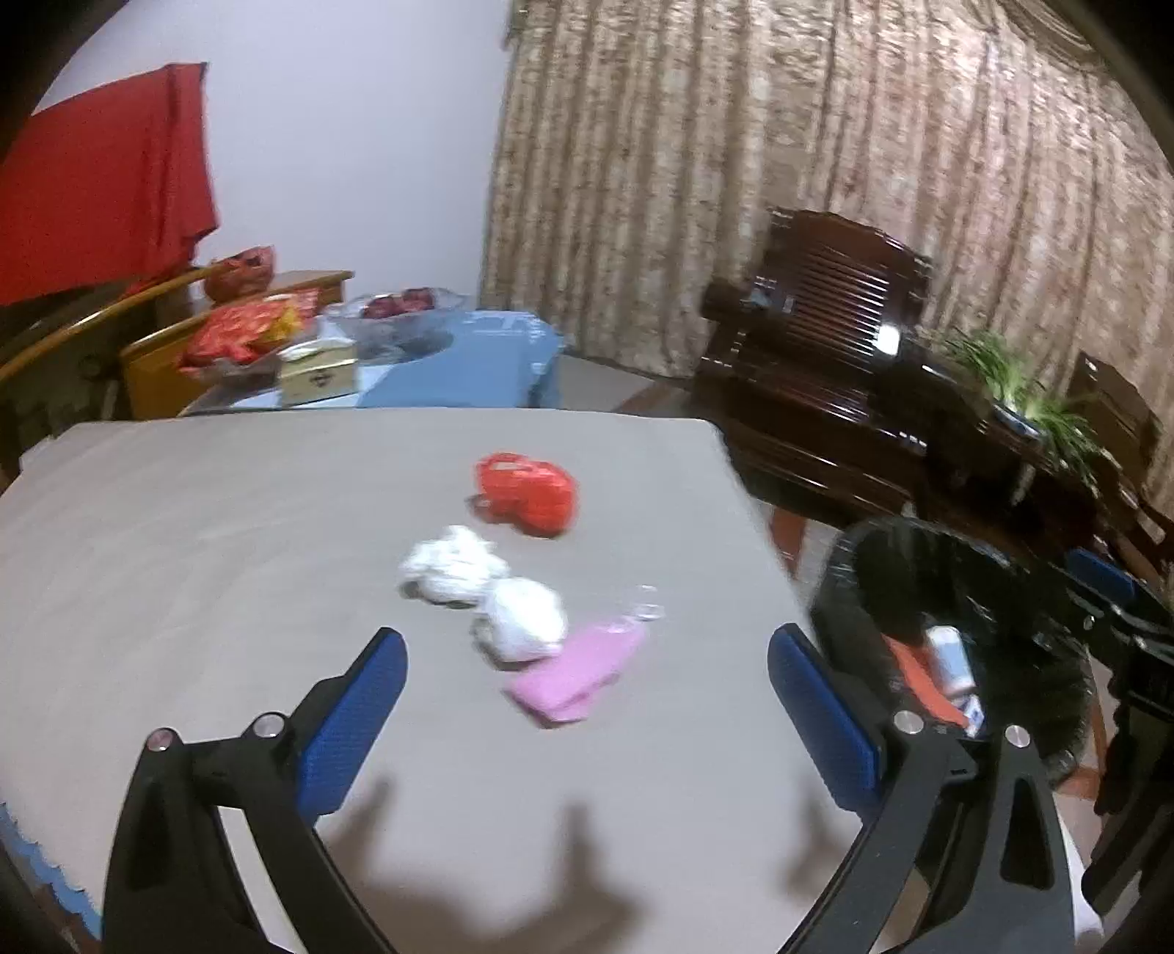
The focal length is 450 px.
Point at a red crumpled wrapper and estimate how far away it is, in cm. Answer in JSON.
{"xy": [524, 496], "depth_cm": 35.9}
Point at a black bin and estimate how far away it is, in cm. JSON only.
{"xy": [954, 661], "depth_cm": 33.1}
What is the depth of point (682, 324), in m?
2.064
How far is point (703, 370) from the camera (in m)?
1.307
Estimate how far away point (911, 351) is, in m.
1.125
